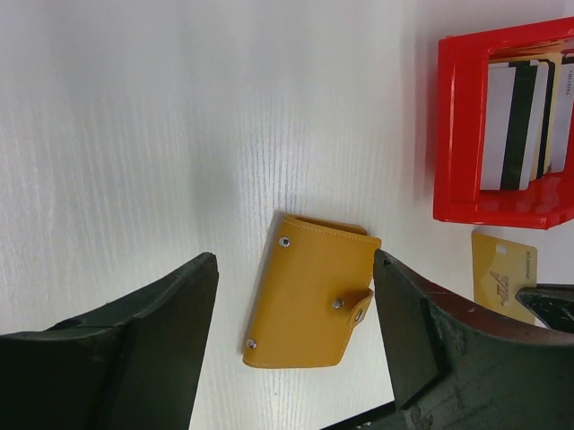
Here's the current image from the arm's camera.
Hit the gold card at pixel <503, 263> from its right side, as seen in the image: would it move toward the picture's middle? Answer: yes
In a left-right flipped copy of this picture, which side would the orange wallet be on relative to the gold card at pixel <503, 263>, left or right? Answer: right
